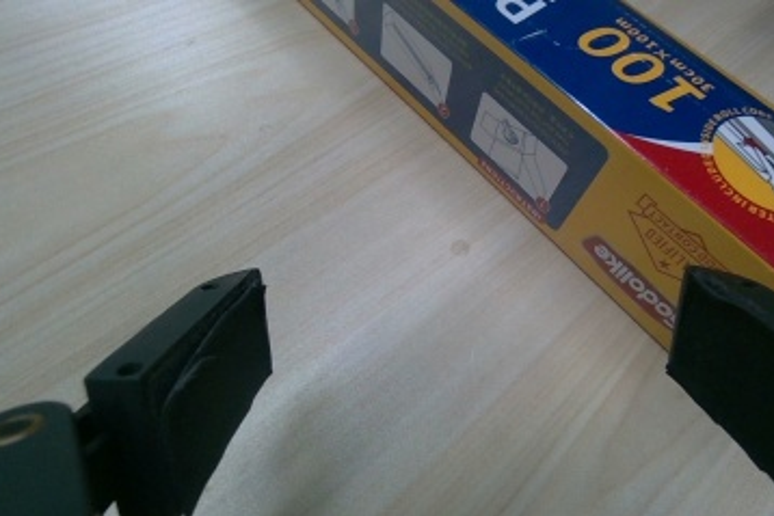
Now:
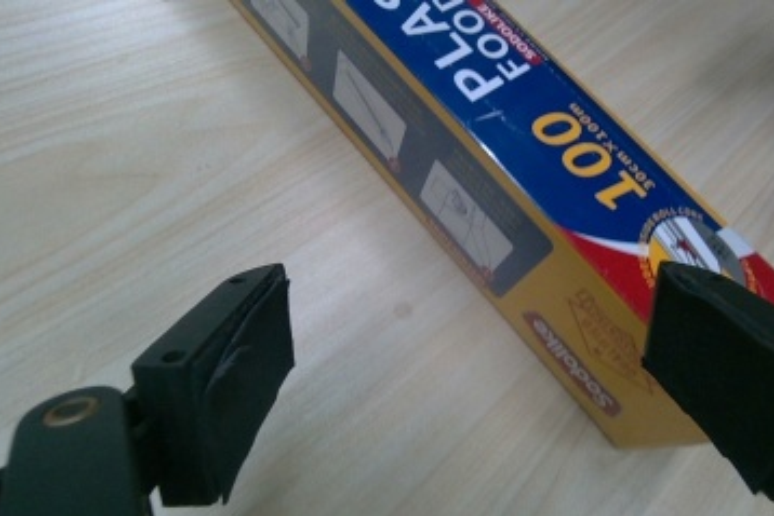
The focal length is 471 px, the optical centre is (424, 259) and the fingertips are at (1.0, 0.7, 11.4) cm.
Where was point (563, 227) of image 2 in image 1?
[616, 131]
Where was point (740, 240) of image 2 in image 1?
out of view
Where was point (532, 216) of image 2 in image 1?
[584, 125]
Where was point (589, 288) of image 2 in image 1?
[650, 191]
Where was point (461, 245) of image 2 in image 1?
[515, 180]
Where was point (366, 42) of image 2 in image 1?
out of view
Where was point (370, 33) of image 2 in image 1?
out of view
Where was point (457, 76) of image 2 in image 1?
[499, 3]
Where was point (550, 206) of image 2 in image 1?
[602, 112]
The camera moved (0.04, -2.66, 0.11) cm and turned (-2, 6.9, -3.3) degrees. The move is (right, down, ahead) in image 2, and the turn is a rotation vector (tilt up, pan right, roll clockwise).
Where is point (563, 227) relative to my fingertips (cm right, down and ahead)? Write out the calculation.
In image 1: (616, 131)
Lens distortion: small
With the camera's turn undone = (616, 131) rotated by (2, -6.9, 3.3) degrees = (561, 128)
Parallax in y = 128 - 227 = -99 px
Pixels from centre = 128 - 259 = -131 px
Depth = (focal length * move down - pixels from centre * move ahead) / parallax = (471 * (-2.66) - (-131) * 0.11) / (-99) = (-1252.86 - (-14.41)) / (-99) = -1238.45 / (-99) = 12.5 cm
Right of the camera = (x - centre x) * depth / focal length = (563 - 424) * 12.5 / 471 = 3.7 cm
Down from the camera = (y - centre y) * depth / focal length = (227 - 259) * 12.5 / 471 = -0.8 cm
From the fingertips = (right, down, depth) - fingertips = (3.7, -0.8, 12.5) - (1.0, 0.7, 11.4) = (2.7, -1.5, 1.1) cm
Would the fingertips close on that exact spot? no
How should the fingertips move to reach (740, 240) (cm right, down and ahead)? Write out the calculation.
In image 1: out of view, so can't triangulate
Depth by eye ≈ 13.7 cm
Right of the camera = (x - centre x) * depth / focal length = (740 - 424) * 13.7 / 471 = 9.2 cm
Down from the camera = (y - centre y) * depth / focal length = (240 - 259) * 13.7 / 471 = -0.6 cm
From the fingertips = (right, down, depth) - fingertips = (9.2, -0.6, 13.7) - (1.0, 0.7, 11.4) = (8.2, -1.3, 2.3) cm
Would the fingertips close on that exact spot? no
